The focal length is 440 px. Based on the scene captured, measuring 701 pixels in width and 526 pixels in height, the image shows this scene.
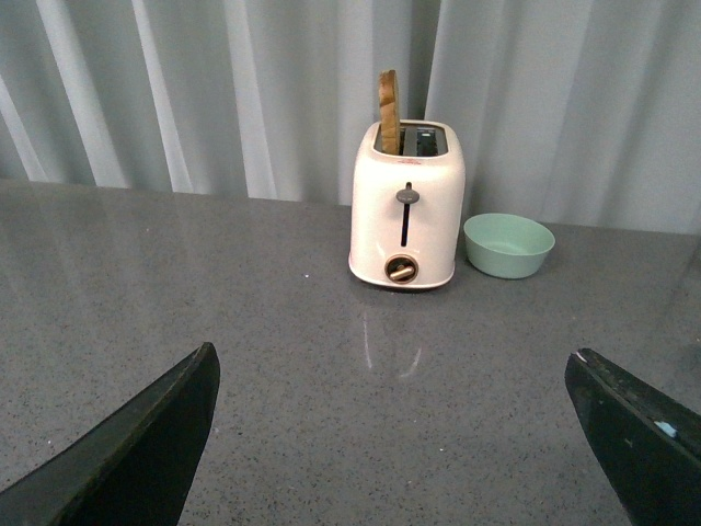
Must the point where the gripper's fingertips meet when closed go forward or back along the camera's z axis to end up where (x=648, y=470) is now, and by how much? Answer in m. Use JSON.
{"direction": "back", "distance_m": 0.025}

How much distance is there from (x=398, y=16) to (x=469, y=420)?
522mm

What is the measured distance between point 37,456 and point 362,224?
37.0 centimetres

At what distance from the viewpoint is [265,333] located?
1.576ft

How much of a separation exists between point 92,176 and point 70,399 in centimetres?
60.4

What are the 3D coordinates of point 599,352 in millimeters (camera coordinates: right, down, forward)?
(265, 88, 460)

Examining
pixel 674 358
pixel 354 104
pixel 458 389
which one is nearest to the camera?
pixel 458 389

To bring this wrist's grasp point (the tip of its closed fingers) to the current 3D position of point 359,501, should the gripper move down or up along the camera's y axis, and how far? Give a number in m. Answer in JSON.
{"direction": "down", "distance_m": 0.149}

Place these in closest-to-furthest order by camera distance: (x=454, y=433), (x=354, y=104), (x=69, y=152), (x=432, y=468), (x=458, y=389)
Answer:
1. (x=432, y=468)
2. (x=454, y=433)
3. (x=458, y=389)
4. (x=354, y=104)
5. (x=69, y=152)

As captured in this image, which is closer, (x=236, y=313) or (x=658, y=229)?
(x=236, y=313)

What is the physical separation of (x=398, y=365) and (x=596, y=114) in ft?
1.65

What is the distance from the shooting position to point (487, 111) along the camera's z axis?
0.67m

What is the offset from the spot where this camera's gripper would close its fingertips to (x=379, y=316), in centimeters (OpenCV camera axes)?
(2.5, 3.3, 40.7)

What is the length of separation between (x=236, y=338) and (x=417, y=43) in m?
0.48

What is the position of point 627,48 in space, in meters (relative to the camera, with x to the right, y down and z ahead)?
(0.382, -0.303, 0.597)

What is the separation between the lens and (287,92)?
68.9cm

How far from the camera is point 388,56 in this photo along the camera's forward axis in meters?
0.62

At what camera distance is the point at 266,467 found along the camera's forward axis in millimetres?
342

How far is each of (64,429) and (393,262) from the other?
357 mm

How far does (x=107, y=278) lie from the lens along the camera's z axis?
57.6 centimetres

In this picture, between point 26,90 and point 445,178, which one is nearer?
point 445,178

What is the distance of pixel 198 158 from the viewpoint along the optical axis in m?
0.78

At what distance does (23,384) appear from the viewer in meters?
0.42

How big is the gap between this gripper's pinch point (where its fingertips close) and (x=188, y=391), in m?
0.04

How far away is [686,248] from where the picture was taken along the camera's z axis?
2.178ft

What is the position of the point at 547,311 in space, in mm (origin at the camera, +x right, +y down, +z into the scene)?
(235, 51, 519)
